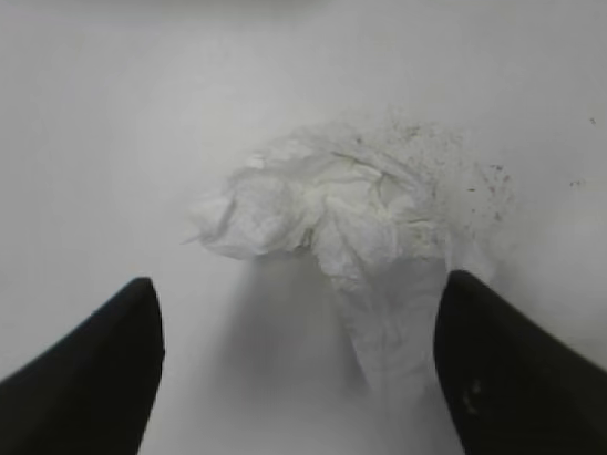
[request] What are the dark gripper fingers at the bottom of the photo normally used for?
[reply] They are normally used for grasping and holding objects.
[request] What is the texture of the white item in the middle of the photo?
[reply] It is thin, crumpled and full of wrinkles.
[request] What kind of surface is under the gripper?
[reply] It is a plain, pale surface that looks white or light grey.
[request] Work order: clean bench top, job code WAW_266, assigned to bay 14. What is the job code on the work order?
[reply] WAW_266
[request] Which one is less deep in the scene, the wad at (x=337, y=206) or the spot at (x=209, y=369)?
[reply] the wad at (x=337, y=206)
